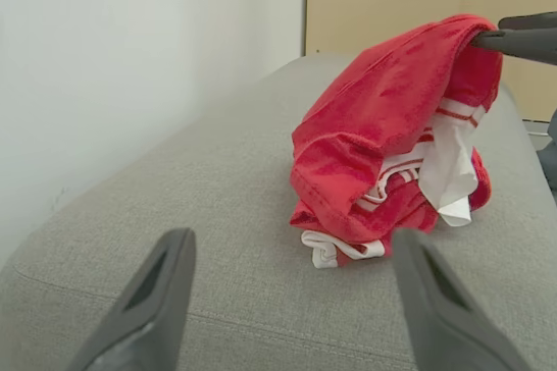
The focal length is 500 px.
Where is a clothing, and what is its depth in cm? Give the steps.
Position in the image: (386, 125)
Edges: (363, 52), (433, 226)
Apparent span = sqrt((433 - 363)^2 + (226 - 52)^2) = 188 px
Real span ≈ 17.0 cm
Distance from the camera = focal length * real span / apparent span = 500 * 17.0 / 188 = 45.2 cm
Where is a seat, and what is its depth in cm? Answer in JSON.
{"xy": [304, 350], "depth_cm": 39.5}
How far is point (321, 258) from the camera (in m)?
0.434
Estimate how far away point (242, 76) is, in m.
1.492
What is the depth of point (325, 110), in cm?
47.5
